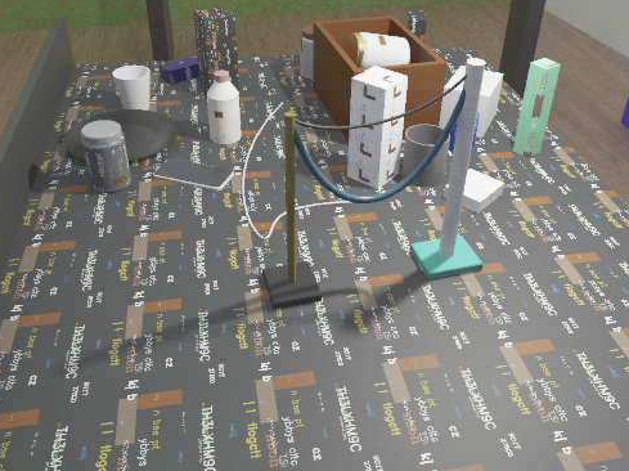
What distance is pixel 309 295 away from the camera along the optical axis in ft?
3.207

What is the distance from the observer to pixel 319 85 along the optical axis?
152.3 cm

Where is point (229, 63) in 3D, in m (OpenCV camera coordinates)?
(-0.196, -0.400, 1.495)

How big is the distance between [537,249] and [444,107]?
44.1 centimetres

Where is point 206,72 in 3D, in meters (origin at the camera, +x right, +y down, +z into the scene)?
(-0.249, -0.378, 1.494)

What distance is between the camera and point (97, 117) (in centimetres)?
141.8

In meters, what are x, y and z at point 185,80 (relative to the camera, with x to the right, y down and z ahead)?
(-0.320, -0.388, 1.612)

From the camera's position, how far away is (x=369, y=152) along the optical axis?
1200 mm

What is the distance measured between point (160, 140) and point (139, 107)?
0.161m

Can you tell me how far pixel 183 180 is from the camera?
4.051ft

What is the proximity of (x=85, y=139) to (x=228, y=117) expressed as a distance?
296 mm

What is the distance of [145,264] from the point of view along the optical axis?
1.054m

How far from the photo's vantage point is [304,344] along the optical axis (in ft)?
3.022

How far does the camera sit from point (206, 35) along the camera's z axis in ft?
4.686

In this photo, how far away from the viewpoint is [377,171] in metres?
1.211

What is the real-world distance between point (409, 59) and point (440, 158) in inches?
11.81
